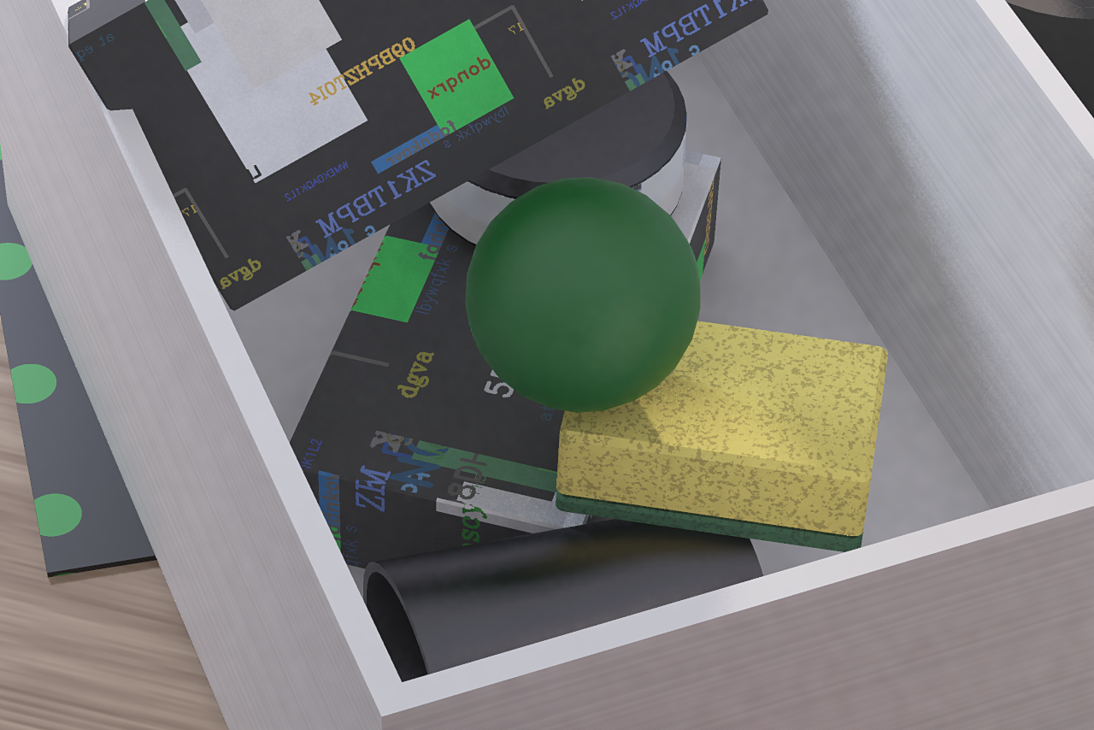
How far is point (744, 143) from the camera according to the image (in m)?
1.21

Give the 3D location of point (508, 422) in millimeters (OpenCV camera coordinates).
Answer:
(-12, 18, 1059)

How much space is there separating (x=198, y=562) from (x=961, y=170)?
0.26 m

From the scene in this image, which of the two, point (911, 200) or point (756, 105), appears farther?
point (756, 105)

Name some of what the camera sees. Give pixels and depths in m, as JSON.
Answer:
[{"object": "ball", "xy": [583, 294], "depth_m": 0.948}]

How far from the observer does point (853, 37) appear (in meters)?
1.10

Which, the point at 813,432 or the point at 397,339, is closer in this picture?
the point at 813,432

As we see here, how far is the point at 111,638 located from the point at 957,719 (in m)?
0.28

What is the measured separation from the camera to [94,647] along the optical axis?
3.450 feet

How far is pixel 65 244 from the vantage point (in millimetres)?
1087

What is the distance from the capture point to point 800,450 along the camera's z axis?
986 millimetres

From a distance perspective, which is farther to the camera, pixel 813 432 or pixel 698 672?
pixel 813 432

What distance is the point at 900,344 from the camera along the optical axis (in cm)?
113.0

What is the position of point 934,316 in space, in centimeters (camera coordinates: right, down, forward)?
(12.3, -1.5, 109.7)

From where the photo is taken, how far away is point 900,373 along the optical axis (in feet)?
3.72

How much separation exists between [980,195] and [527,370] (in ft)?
0.54

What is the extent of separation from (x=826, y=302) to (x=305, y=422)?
19.8 centimetres

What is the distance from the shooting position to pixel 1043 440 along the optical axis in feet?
3.42
